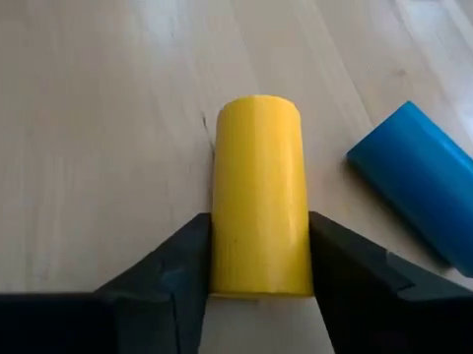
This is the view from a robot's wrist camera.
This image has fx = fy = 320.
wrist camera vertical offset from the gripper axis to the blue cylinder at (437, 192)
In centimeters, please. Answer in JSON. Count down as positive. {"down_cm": -1.5}
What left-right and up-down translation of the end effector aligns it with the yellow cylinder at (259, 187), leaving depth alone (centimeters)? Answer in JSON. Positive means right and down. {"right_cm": 0.0, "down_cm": -2.0}
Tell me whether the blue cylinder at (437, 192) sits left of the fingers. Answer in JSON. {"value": false}
